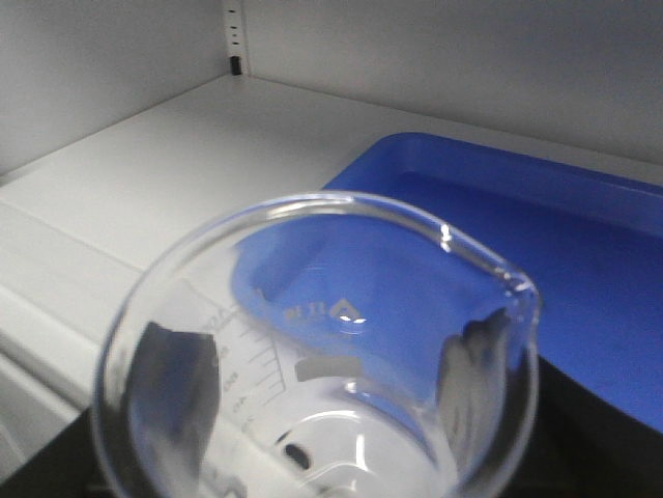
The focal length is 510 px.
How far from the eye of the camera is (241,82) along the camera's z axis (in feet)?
2.36

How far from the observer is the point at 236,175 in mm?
511

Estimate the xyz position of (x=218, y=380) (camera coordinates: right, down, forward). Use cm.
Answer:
(-2.4, 3.1, 10.9)

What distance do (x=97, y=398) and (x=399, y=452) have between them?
0.06 metres

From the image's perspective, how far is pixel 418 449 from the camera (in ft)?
0.37

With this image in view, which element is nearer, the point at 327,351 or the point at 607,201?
the point at 327,351

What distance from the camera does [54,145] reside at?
0.54 meters

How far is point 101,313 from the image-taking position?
35.8cm

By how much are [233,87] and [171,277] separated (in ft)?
2.13

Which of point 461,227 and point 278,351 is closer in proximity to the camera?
point 278,351

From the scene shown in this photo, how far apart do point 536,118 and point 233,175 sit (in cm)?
32.0

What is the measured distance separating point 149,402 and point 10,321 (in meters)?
0.34

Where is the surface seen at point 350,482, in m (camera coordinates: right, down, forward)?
(0.004, 0.053, 0.110)

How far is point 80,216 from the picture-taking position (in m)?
0.46

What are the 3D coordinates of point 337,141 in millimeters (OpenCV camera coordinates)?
(6, -102, 564)

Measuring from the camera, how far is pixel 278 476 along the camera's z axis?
4.31 inches

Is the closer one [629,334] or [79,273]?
[629,334]

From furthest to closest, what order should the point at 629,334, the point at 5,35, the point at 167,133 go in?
the point at 167,133 > the point at 5,35 > the point at 629,334

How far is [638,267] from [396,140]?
0.22 meters

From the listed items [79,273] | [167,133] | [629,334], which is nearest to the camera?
[629,334]

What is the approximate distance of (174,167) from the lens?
528 millimetres

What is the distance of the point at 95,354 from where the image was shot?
1.099 feet

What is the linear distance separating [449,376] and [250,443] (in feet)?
0.15
